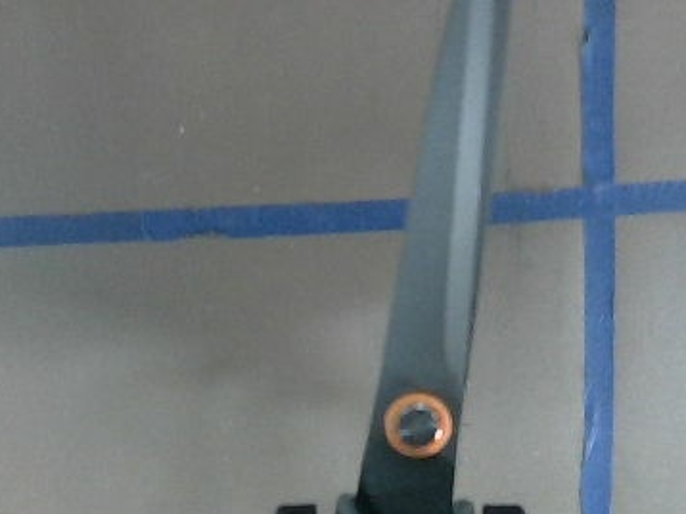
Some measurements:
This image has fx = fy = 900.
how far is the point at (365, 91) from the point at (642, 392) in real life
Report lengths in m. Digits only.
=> 0.135
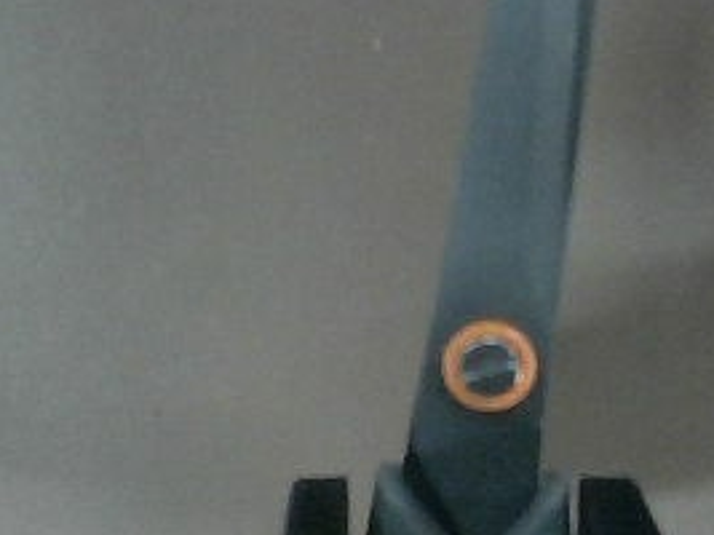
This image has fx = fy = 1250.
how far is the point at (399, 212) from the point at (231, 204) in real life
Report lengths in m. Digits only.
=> 0.023
